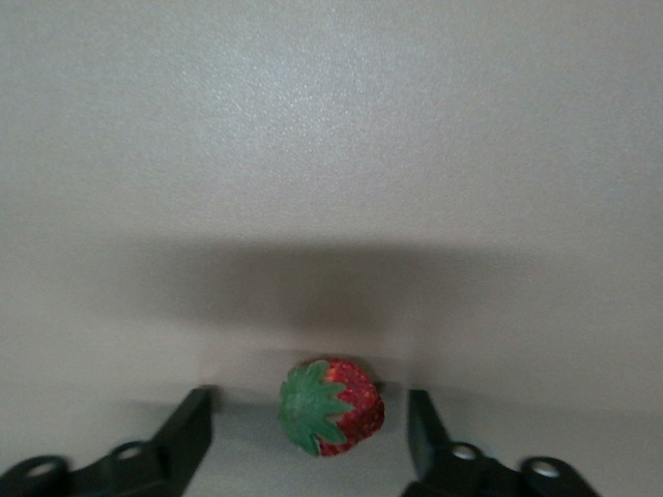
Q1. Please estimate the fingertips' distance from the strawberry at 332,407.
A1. about 38 mm

